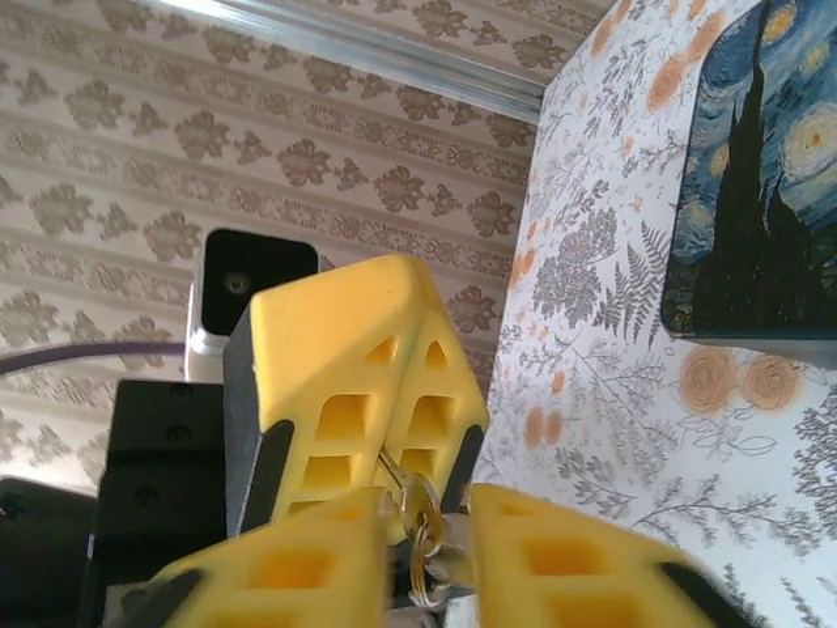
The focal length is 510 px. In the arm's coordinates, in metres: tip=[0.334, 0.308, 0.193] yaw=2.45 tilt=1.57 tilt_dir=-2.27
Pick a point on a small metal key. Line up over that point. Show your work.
Small metal key: pixel (417, 500)
Where the gripper would land: (428, 508)
Offset right in the image ≈ -0.012 m
Offset up in the image ≈ 0.013 m
Image right, in the arm's axes = (cos(yaw), sin(yaw)) = (cos(2.45), sin(2.45)) = (-0.770, 0.638)
Image up, in the arm's axes = (-sin(yaw), cos(yaw)) = (-0.638, -0.770)
Move = offset right × image right + offset up × image up = -0.012 × (-0.770, 0.638) + 0.013 × (-0.638, -0.770) = (0.001, -0.018) m
Target = tip + move = (0.334, 0.308) + (0.001, -0.018) = (0.335, 0.290) m
Length of the move = √(0.001² + (-0.018)²) = 0.018 m
Lined up before the move (within 0.02 m)? 0.018 < 0.02, so yes
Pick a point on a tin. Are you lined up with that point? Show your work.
Tin: pixel (757, 185)
Where the gripper would land: (428, 508)
Offset right in the image ≈ 0.068 m
Offset up in the image ≈ 0.101 m
Image right, in the arm's axes = (cos(yaw), sin(yaw)) = (cos(2.45), sin(2.45)) = (-0.770, 0.638)
Image up, in the arm's axes = (-sin(yaw), cos(yaw)) = (-0.638, -0.770)
Move = offset right × image right + offset up × image up = 0.068 × (-0.770, 0.638) + 0.101 × (-0.638, -0.770) = (-0.117, -0.034) m
Target = tip + move = (0.334, 0.308) + (-0.117, -0.034) = (0.217, 0.274) m
Length of the move = √((-0.117)² + (-0.034)²) = 0.122 m
Lined up (within 0.02 m)? 0.122 ≥ 0.02, so no
